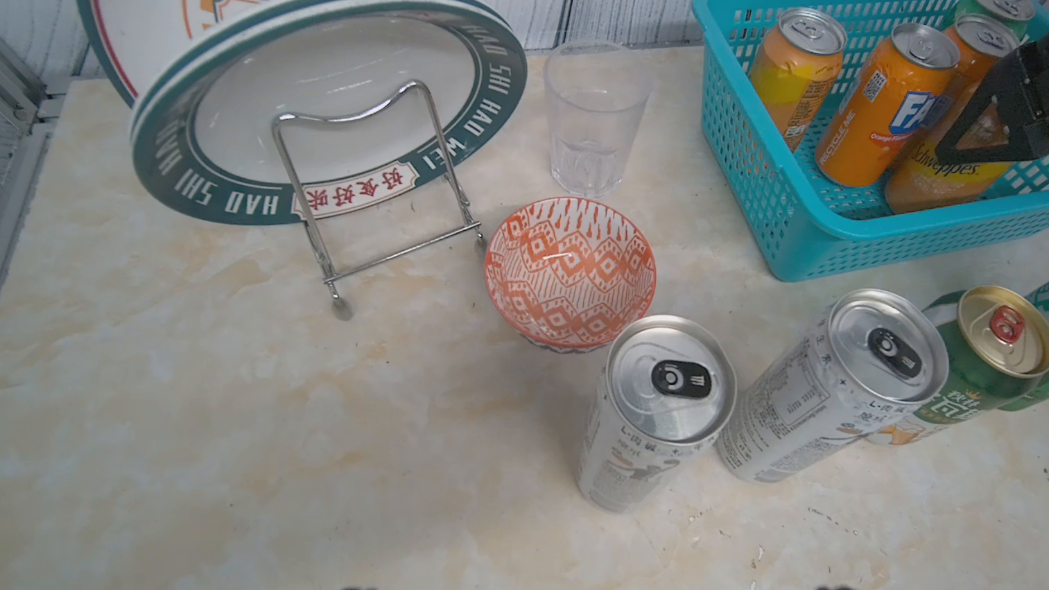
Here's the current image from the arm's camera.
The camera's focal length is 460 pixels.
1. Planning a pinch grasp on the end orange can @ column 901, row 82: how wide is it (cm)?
5.8 cm
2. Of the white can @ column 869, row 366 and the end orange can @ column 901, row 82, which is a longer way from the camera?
The end orange can
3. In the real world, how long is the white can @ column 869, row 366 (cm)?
14.1 cm
